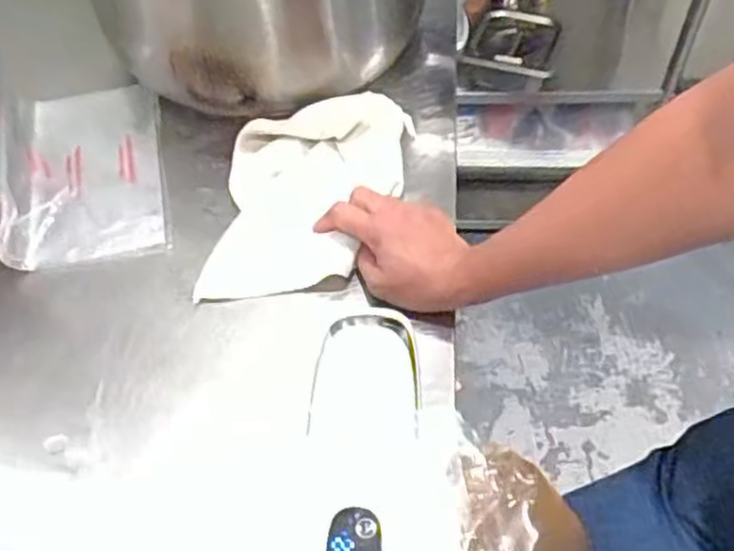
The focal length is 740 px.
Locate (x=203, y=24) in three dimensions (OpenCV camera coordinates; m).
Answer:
(-0.135, -0.206, 0.608)

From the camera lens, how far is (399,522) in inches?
20.14

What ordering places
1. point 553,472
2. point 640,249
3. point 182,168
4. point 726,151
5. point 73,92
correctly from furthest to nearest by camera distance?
point 553,472, point 73,92, point 182,168, point 640,249, point 726,151

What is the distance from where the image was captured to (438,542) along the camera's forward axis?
1.650ft

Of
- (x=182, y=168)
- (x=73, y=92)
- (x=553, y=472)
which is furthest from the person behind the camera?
(x=553, y=472)

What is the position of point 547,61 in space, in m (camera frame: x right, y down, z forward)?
(0.316, -0.373, 1.293)

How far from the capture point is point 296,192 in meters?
0.637

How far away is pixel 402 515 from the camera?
51.0cm

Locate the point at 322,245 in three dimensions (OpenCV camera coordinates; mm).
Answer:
(-36, -24, 595)

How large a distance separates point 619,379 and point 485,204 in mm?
467

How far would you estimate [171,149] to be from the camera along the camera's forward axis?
0.677m

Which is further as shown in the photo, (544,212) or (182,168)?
(182,168)

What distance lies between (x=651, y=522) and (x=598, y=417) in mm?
905

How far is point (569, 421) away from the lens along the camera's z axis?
1.328 metres

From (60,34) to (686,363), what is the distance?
1.193 metres

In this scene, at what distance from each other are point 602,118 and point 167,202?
36.02 inches

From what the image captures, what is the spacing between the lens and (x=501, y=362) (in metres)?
1.417

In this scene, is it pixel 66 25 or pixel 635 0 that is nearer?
pixel 66 25

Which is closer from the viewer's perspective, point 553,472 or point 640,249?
point 640,249

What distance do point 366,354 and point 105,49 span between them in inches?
16.46

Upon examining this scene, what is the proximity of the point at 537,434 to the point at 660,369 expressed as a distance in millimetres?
279

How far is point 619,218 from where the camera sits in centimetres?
41.0

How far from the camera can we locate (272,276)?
0.589 meters
